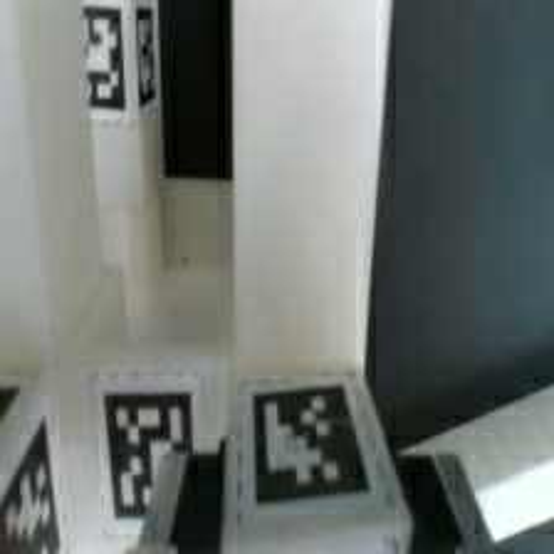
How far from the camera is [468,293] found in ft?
0.656

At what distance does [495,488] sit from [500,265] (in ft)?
0.202

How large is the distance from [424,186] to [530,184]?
0.172 ft

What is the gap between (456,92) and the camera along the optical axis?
0.590 feet

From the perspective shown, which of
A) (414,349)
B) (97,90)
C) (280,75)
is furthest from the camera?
(414,349)

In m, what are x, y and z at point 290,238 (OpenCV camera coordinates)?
(0.002, -0.005, 0.097)

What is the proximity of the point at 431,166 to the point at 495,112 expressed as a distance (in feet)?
0.104

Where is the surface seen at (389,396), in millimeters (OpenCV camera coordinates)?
(58, 38, 210)

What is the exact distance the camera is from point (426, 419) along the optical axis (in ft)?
0.701

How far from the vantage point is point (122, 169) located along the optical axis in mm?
145

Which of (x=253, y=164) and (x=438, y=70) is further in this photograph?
(x=438, y=70)

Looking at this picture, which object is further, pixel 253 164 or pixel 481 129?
pixel 481 129

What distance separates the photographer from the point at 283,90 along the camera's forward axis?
0.297 feet

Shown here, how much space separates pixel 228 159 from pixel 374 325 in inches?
3.45

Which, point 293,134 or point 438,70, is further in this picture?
point 438,70

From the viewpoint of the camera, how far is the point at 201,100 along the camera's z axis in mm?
175

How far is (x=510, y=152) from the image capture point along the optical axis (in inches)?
7.35

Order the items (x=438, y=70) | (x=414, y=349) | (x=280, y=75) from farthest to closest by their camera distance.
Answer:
(x=414, y=349) → (x=438, y=70) → (x=280, y=75)

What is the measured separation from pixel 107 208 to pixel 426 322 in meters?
0.153

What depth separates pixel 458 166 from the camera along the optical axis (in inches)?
7.36

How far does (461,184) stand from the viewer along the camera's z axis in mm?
189

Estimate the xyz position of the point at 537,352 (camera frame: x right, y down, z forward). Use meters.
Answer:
(0.136, 0.024, 0.208)

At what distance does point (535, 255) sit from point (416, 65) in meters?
0.085
